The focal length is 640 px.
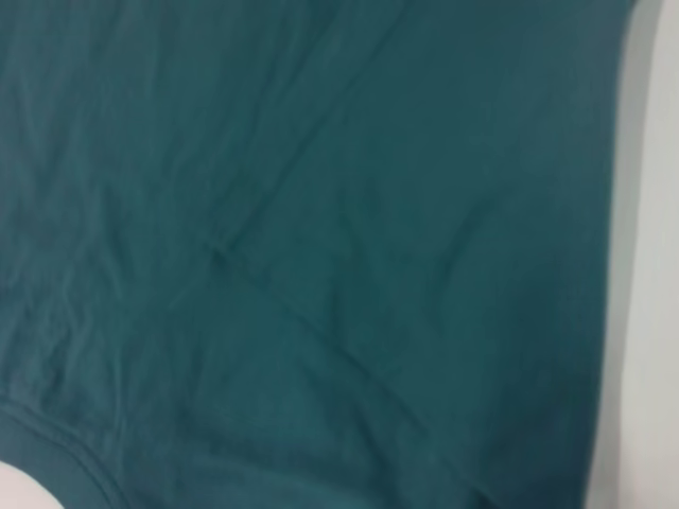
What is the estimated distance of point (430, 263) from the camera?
0.226m

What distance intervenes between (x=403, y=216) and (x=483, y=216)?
2.9 centimetres

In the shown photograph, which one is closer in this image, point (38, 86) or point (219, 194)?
point (219, 194)

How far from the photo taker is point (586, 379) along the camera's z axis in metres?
0.200

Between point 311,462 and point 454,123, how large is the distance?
0.436ft

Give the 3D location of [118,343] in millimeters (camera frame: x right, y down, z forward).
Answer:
(-97, 37, 277)

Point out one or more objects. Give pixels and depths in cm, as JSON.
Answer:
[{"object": "shirt", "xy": [317, 212], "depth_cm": 24.9}]

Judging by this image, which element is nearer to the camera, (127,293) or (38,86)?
(127,293)

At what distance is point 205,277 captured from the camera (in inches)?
10.41

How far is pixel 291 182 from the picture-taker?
0.256 m

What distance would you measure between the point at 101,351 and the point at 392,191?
5.70 inches

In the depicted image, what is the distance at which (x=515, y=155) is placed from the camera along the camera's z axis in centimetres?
22.2

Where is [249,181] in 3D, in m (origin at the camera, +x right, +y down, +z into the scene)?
(-0.040, -0.031, 0.265)

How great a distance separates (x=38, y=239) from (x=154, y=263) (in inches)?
2.80

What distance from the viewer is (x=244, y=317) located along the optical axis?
0.253m

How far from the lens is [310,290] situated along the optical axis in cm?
24.4

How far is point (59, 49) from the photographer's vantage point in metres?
0.327

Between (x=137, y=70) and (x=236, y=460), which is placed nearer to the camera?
(x=236, y=460)
